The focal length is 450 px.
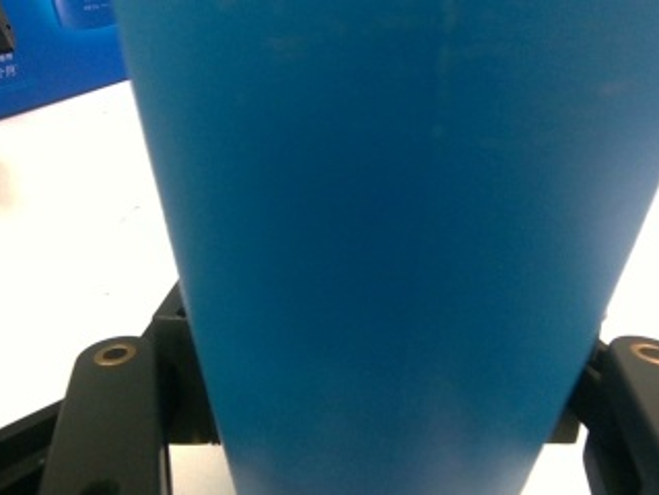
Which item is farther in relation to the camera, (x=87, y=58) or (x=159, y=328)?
(x=87, y=58)

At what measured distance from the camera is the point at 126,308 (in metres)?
0.204

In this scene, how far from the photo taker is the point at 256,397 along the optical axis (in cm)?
6.3

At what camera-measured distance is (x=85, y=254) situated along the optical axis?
9.24 inches

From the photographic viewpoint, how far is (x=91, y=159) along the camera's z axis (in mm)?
313

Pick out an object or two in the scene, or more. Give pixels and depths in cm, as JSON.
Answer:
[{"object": "blue bottle", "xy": [412, 238], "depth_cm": 4.6}]

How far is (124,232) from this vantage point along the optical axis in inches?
9.80

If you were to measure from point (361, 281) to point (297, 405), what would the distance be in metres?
0.023

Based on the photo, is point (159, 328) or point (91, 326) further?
point (91, 326)

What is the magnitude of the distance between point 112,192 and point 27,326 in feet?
0.359

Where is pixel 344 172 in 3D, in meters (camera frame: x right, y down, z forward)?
(0.001, -0.007, 0.043)

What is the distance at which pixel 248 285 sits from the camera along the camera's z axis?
0.053 meters

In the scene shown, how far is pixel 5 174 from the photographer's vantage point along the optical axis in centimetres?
30.1

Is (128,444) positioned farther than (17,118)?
No

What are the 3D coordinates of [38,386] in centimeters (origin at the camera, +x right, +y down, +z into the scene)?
(-11.6, 5.5, 17.3)

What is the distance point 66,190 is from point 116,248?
8.1 centimetres

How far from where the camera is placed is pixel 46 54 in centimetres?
38.6

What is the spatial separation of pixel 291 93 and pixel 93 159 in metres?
0.323
